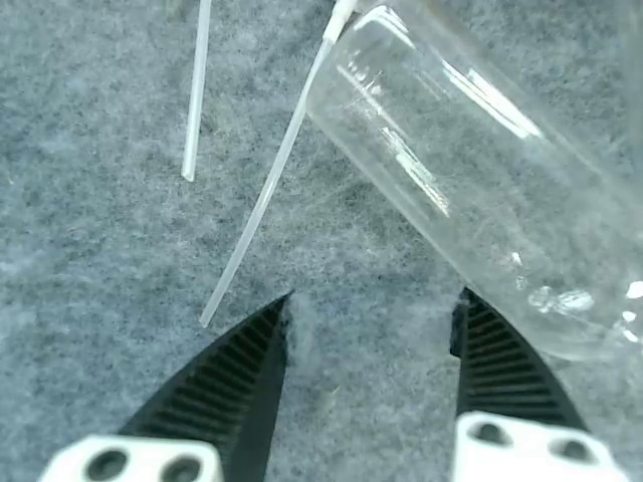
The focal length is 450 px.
depth from camera for the spot at pixel (539, 179)
Report lengths in cm.
=> 13
Report the depth value at the spot at pixel (97, 291). Report lengths in cm.
=> 14
Could you estimate how far the spot at pixel (413, 47) is from the camera in cm?
=> 14
